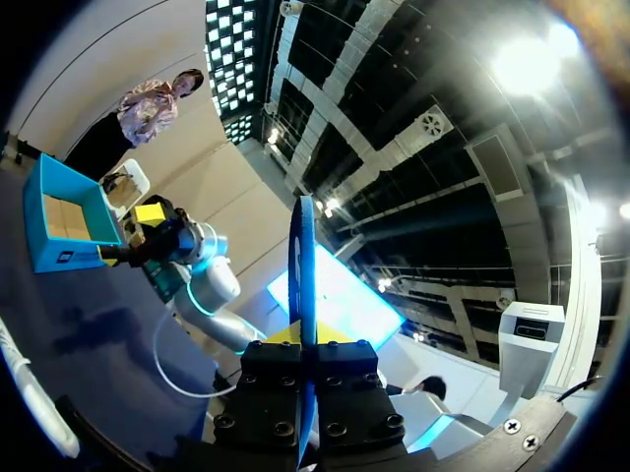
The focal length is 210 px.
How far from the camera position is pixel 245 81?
15.213 feet

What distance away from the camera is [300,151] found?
6.306 metres

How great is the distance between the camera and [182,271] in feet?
4.877

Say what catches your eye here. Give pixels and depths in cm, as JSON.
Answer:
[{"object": "insole", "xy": [306, 276], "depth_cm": 9.9}]

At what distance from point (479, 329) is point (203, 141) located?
775.5 cm

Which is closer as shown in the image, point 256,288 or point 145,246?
point 145,246

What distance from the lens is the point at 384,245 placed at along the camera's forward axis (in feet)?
20.680

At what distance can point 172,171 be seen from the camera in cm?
211.5

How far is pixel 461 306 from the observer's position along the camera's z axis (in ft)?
15.321

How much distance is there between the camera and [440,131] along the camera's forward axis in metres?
2.550

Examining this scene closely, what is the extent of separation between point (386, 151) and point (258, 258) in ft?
11.156

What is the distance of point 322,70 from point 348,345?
17.048ft

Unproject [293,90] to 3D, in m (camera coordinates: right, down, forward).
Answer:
(-0.530, -4.136, 4.645)

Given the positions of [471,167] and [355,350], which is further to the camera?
[471,167]

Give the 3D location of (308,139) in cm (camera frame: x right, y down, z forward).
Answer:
(-13.1, -298.1, 559.2)

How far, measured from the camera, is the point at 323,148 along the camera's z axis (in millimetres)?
5596

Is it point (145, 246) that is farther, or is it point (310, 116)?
point (310, 116)

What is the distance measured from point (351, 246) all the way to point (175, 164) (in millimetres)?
5816
